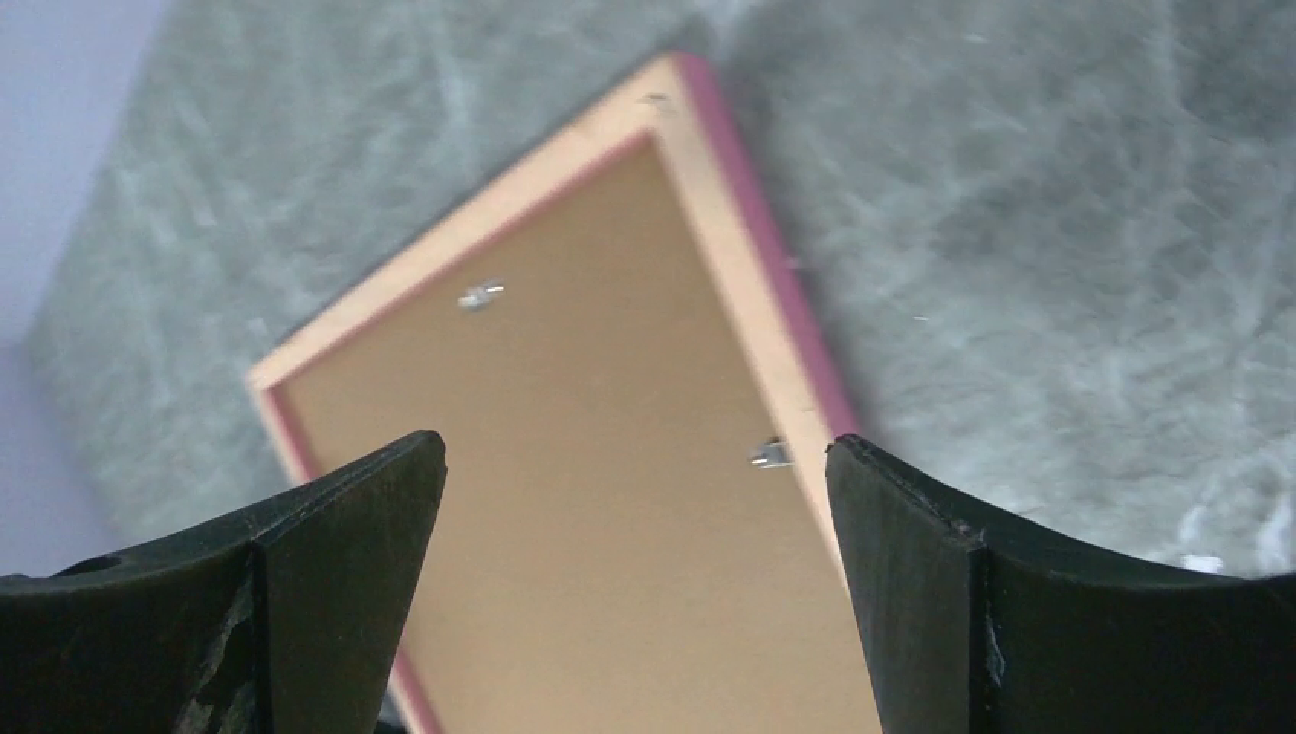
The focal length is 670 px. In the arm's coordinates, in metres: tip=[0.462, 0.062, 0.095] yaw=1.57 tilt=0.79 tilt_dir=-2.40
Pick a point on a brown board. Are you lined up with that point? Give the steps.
Brown board: at (631, 607)
Spot straight below the gripper: (778, 362)
Offset right in the picture ≈ -0.067 m
Offset up in the picture ≈ -0.128 m
Picture right, in the arm's axes = (cos(yaw), sin(yaw)) = (cos(1.57), sin(1.57)) = (0.001, 1.000)
Picture up, in the arm's axes = (-sin(yaw), cos(yaw)) = (-1.000, 0.001)
Move = offset right × picture right + offset up × picture up = -0.067 × (0.001, 1.000) + (-0.128) × (-1.000, 0.001) = (0.128, -0.067) m
New position = tip + move = (0.462, 0.062) + (0.128, -0.067) = (0.590, -0.005) m
Distance to move = √(0.128² + (-0.067)²) = 0.144 m
Lined up (within 0.02 m)? 0.144 ≥ 0.02, so no
